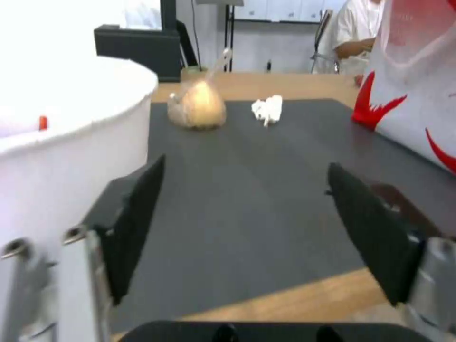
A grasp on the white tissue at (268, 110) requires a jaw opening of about 0.05 meters.
